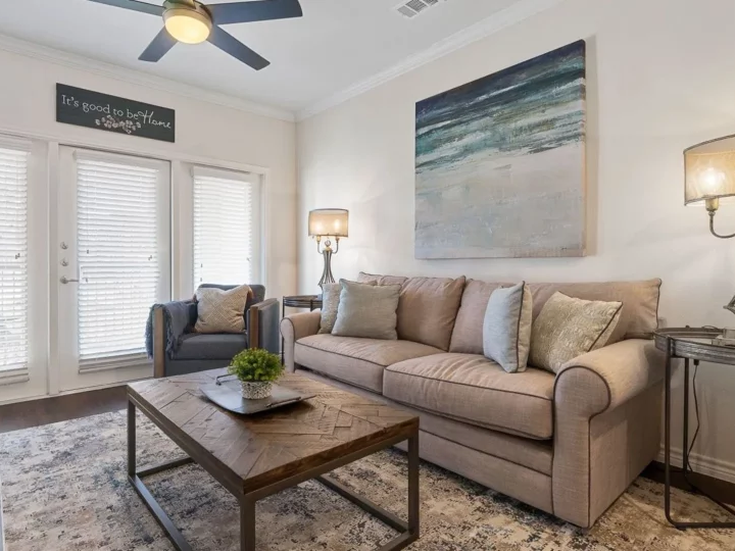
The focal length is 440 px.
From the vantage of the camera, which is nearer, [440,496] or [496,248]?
[440,496]

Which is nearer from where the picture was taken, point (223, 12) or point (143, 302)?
point (223, 12)

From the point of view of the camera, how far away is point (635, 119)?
7.90 feet

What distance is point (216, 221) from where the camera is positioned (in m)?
4.34

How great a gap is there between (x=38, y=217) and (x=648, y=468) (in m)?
4.38

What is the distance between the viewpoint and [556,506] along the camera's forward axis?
1699 millimetres

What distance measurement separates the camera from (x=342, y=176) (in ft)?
14.0

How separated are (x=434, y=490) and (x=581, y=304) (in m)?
1.12

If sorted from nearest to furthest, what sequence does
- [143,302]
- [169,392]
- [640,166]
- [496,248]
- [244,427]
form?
[244,427], [169,392], [640,166], [496,248], [143,302]

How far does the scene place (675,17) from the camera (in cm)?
225

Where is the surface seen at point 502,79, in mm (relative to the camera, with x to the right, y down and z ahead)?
(891, -1301, 2912)

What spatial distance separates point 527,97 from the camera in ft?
9.14

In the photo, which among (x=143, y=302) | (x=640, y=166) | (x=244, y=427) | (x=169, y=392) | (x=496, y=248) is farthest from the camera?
(x=143, y=302)

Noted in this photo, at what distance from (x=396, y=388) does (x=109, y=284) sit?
9.23 ft

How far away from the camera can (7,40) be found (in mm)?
3131

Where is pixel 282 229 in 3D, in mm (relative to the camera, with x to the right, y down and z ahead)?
(-941, -508, 4765)

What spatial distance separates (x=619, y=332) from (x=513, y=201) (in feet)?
3.50

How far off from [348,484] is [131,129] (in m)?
3.45

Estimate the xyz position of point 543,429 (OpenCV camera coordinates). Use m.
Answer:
(0.68, 0.59, 1.70)

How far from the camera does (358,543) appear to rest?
5.29 feet

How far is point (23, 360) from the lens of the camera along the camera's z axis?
3295 mm

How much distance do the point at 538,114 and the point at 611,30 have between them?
1.80 feet

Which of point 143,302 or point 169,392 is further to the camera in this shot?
point 143,302
